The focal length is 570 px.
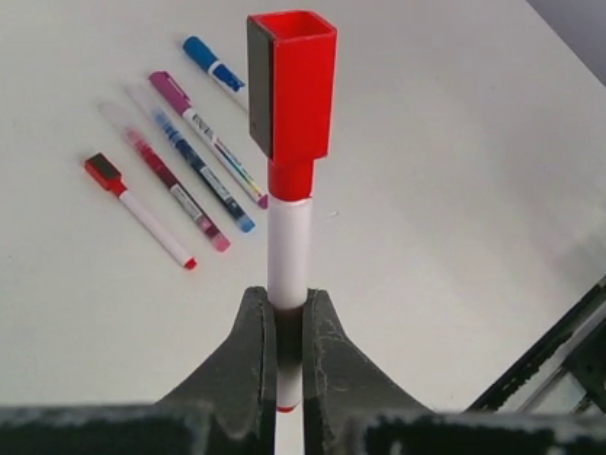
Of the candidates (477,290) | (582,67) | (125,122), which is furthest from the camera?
(582,67)

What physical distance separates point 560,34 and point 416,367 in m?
0.557

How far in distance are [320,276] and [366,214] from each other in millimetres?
75

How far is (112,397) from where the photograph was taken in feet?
1.085

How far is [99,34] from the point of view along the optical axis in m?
0.452

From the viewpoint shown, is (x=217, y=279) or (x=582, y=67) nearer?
(x=217, y=279)

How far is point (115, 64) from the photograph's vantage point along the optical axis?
44.4 centimetres

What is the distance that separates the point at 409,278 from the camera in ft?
1.474

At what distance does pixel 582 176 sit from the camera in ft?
1.937

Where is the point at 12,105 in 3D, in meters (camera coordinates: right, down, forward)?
(-0.205, -0.086, 0.395)

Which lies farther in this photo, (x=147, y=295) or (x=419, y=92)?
(x=419, y=92)

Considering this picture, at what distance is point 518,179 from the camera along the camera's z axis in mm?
552

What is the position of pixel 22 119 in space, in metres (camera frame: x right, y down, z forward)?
(-0.197, -0.075, 0.393)

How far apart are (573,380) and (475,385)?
0.097 meters

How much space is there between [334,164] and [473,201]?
137mm

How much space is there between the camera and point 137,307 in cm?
36.1

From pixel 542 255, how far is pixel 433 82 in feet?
0.660

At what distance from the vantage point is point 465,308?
0.456 metres

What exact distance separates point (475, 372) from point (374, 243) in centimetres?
12.6

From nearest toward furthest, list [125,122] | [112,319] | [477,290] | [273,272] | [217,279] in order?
[273,272] < [112,319] < [217,279] < [125,122] < [477,290]

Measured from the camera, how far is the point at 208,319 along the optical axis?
14.75 inches

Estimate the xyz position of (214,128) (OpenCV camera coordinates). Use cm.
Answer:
(-7.0, -7.8, 44.9)

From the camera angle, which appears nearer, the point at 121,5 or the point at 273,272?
the point at 273,272
